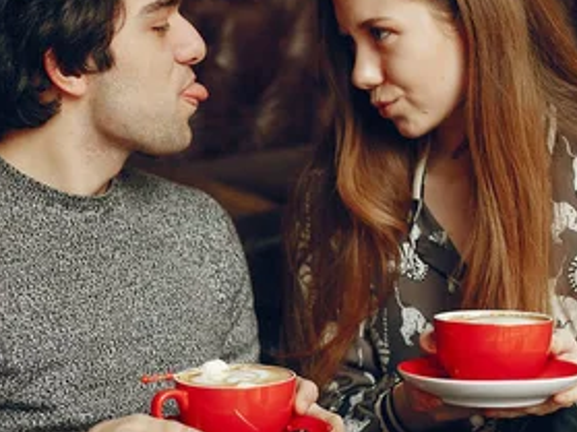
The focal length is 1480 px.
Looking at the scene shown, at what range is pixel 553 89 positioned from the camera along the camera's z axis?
2.10 metres

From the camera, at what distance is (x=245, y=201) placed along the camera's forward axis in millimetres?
2900

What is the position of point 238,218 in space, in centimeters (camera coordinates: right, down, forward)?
(-9, 0, 280)

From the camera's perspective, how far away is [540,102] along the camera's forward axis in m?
2.05

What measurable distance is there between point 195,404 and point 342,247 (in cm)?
64

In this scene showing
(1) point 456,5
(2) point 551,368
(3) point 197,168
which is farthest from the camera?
(3) point 197,168

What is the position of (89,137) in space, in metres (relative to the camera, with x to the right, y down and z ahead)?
(-0.26, -0.10, 1.92)

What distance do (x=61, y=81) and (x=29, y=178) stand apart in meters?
0.13

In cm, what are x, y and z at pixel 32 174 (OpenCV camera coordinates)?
(-33, -5, 189)

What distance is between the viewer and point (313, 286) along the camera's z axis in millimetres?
2170

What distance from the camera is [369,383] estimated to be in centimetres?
213

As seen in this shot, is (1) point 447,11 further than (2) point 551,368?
Yes

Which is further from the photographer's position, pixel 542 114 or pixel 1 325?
pixel 542 114

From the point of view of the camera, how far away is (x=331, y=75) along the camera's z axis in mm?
2180

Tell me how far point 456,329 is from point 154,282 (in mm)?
446

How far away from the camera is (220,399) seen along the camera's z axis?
1508 millimetres

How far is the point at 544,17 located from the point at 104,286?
0.73m

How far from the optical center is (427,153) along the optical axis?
2.17 meters

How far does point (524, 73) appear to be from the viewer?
2.02 metres

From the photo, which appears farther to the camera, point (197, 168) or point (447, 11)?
point (197, 168)

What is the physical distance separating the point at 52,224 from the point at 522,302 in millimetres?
624

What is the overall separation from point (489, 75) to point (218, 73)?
164 cm

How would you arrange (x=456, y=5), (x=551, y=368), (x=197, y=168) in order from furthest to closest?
(x=197, y=168) → (x=456, y=5) → (x=551, y=368)
